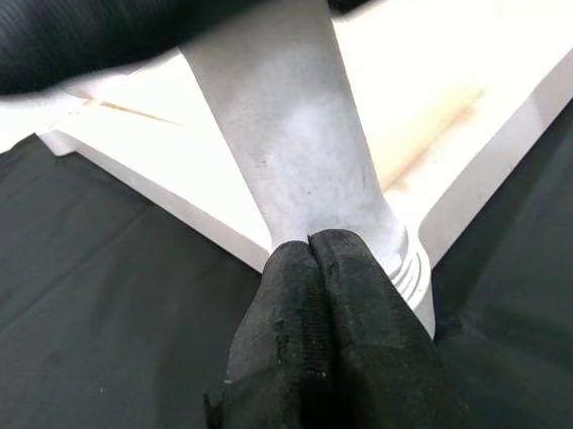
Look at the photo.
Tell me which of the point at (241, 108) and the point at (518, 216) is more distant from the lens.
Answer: The point at (518, 216).
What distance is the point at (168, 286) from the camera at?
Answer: 25.1 centimetres.
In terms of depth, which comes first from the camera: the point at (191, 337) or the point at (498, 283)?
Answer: The point at (498, 283).
